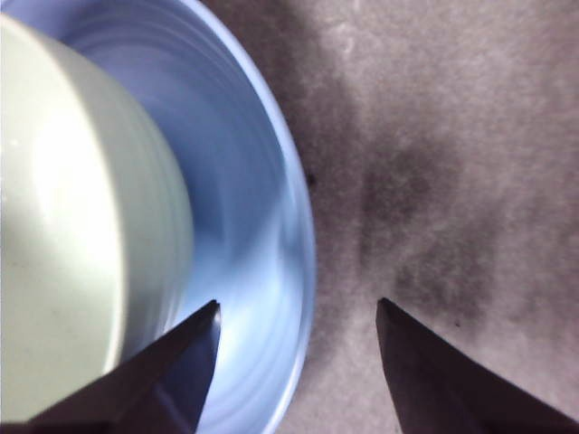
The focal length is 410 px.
Checking: how far is the surface at (364, 165) from my camera right now in cm? Round it. Leave out the unit. -> 13
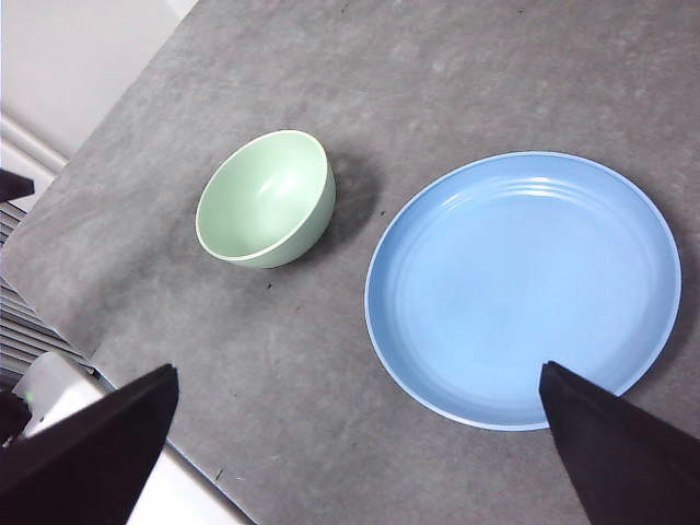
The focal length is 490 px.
Checking: how far is the bowl near (268, 197) from my camera right now in cm? Round it. Leave out the unit. -> 49
